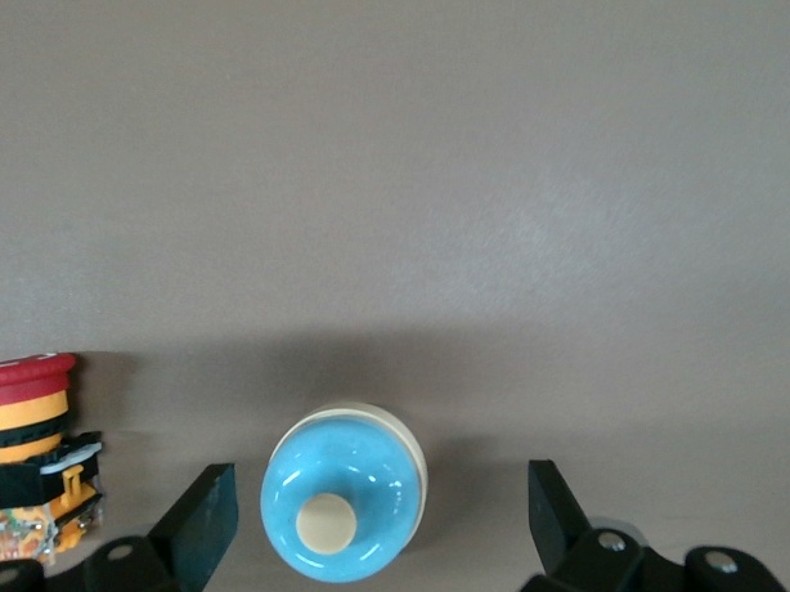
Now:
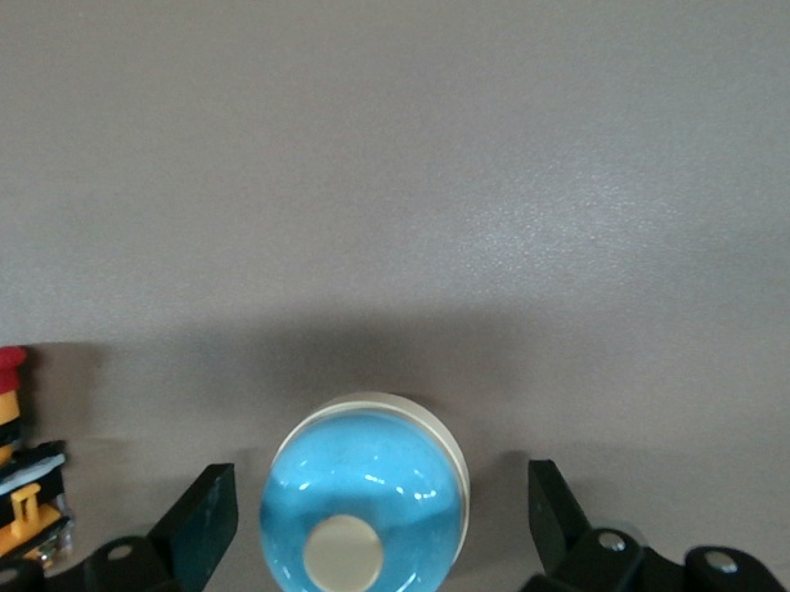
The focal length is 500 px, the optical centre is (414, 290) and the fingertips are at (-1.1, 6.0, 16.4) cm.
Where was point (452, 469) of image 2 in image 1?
[412, 463]
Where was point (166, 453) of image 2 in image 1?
[185, 445]
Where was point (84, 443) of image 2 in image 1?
[117, 434]
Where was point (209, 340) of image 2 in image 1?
[223, 355]
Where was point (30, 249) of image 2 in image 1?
[81, 274]
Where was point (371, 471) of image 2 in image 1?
[349, 462]
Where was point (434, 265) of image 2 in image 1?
[422, 294]
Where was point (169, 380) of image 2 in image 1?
[189, 385]
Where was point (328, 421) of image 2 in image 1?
[318, 423]
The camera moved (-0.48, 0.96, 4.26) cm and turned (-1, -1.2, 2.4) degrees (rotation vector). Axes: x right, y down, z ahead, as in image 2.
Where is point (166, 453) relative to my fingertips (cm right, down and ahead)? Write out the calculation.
Same point in image 1: (185, 445)
Lens distortion: small
Without the rotation = (185, 445) rotated by (1, 1.2, -2.4) degrees = (205, 443)
Shift in x = 205 - 166 = 39 px
Pixels from centre = 205 - 414 = -209 px
Depth = (focal length · move right - pixels from centre · move ahead) / shift = (500 · (-0.48) - (-209) · 4.26) / 39 = (-240 - (-890.34)) / 39 = 650.34 / 39 = 16.7 cm
Right of the camera = (x - centre x) · depth / focal length = (166 - 414) · 16.7 / 500 = -8.3 cm
Down from the camera = (y - centre y) · depth / focal length = (453 - 290) · 16.7 / 500 = 5.4 cm
From the fingertips = (right, down, depth) - fingertips = (-8.3, 5.4, 16.7) - (-1.1, 6.0, 16.4) = (-7.2, -0.6, 0.3) cm
Between the fingers? no
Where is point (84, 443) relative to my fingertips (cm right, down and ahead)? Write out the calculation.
Same point in image 1: (117, 434)
Lens distortion: small
Without the rotation = (117, 434) rotated by (1, 1.2, -2.4) degrees = (138, 435)
Shift in x = 138 - 84 = 54 px
Pixels from centre = 138 - 414 = -276 px
Depth = (focal length · move right - pixels from centre · move ahead) / shift = (500 · (-0.48) - (-276) · 4.26) / 54 = (-240 - (-1175.76)) / 54 = 935.76 / 54 = 17.3 cm
Right of the camera ≈ -11.6 cm
Down from the camera ≈ 5.4 cm
From the fingertips = (right, down, depth) - fingertips = (-11.6, 5.4, 17.3) - (-1.1, 6.0, 16.4) = (-10.5, -0.6, 0.9) cm
Between the fingers? no
